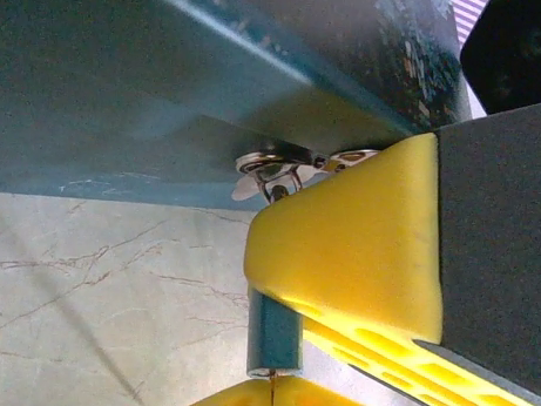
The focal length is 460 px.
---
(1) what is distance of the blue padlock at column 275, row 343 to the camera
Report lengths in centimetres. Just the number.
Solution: 9.1
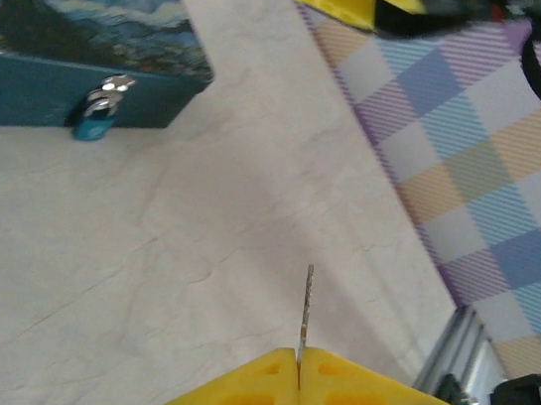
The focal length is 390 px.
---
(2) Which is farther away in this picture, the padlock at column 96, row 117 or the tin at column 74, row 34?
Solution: padlock
